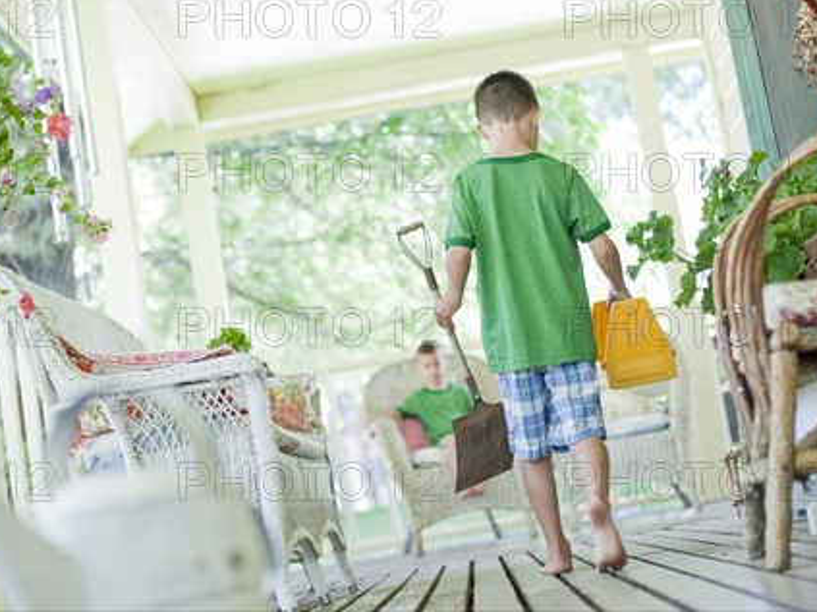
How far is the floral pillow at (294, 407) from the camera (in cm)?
394.9
